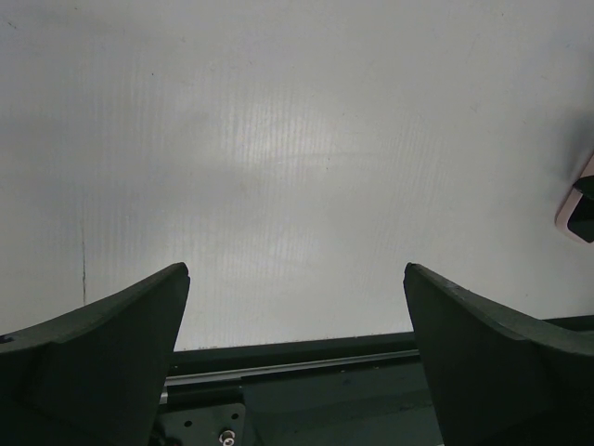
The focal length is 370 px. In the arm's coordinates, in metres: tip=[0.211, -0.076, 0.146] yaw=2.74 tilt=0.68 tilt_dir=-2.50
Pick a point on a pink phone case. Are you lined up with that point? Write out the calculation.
Pink phone case: at (574, 197)
Going straight down, the gripper lands at: (227, 200)
Gap right in the picture: about 0.374 m
Gap up in the picture: about -0.026 m
Picture right, in the arm's axes = (cos(yaw), sin(yaw)) = (cos(2.74), sin(2.74)) = (-0.920, 0.391)
Picture up, in the arm's axes = (-sin(yaw), cos(yaw)) = (-0.391, -0.920)
Move = gap right * picture right + gap up * picture up = 0.374 * (-0.920, 0.391) + (-0.026) * (-0.391, -0.920) = (-0.334, 0.170) m
Goal = tip + move = (0.211, -0.076) + (-0.334, 0.170) = (-0.123, 0.094) m
Distance to move = sqrt((-0.334)^2 + 0.170^2) = 0.375 m
Lined up (within 0.02 m)? 0.375 >= 0.02, so no
